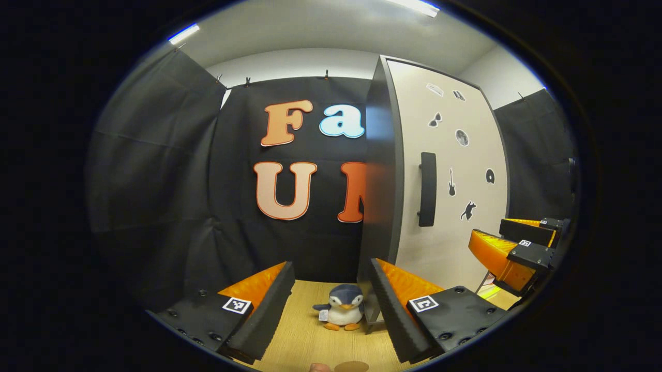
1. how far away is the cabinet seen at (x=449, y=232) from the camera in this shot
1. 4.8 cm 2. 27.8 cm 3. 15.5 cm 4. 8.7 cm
2
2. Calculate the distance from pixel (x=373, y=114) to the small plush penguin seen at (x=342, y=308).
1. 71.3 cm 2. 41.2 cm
1
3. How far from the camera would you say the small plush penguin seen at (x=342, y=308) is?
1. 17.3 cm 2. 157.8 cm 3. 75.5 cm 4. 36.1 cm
4
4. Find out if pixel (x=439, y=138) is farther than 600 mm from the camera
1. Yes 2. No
2
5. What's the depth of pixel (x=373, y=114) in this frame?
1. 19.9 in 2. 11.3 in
1
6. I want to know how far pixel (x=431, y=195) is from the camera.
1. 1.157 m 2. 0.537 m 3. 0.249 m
3
